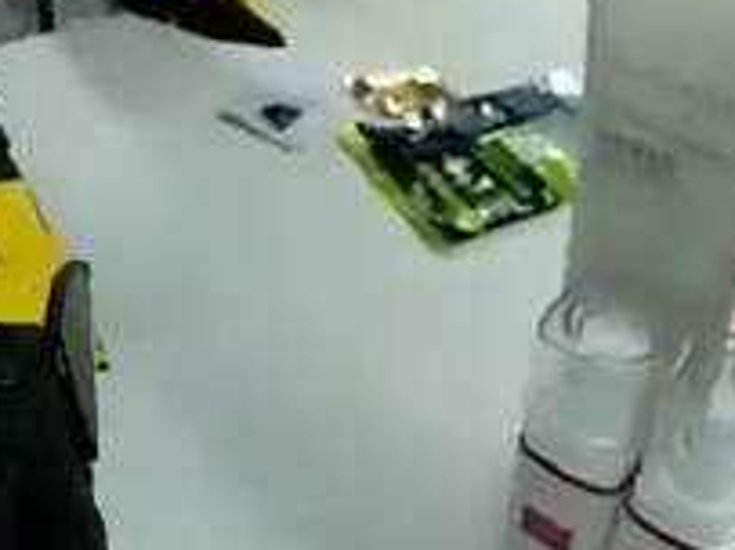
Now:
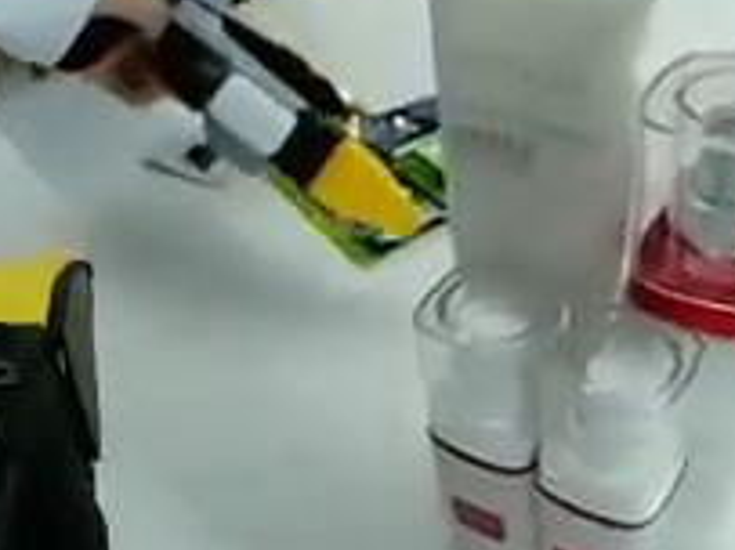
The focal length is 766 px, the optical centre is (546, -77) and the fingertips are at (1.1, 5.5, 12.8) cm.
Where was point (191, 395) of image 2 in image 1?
[240, 361]
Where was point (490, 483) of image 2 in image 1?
[572, 497]
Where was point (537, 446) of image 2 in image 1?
[636, 467]
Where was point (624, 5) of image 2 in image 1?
out of view
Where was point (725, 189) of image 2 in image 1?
out of view
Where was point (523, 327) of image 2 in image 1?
[647, 346]
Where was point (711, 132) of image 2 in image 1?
out of view
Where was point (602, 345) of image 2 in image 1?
[721, 372]
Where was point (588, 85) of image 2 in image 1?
out of view
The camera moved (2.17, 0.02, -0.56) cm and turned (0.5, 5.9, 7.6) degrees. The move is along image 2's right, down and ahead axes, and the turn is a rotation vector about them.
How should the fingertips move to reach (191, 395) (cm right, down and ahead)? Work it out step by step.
In image 1: (240, 361)
Lens distortion: too large to triangulate
Depth ≈ 23.3 cm
Right of the camera ≈ -13.8 cm
Down from the camera ≈ 18.4 cm
From the fingertips = (right, down, depth) - fingertips = (-13.8, 18.4, 23.3) - (1.1, 5.5, 12.8) = (-14.9, 12.9, 10.5) cm
Between the fingers? no
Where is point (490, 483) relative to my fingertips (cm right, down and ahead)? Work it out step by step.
In image 1: (572, 497)
Lens distortion: too large to triangulate
Depth ≈ 14.2 cm
Right of the camera ≈ -1.3 cm
Down from the camera ≈ 13.0 cm
From the fingertips = (right, down, depth) - fingertips = (-1.3, 13.0, 14.2) - (1.1, 5.5, 12.8) = (-2.4, 7.5, 1.4) cm
Between the fingers? no
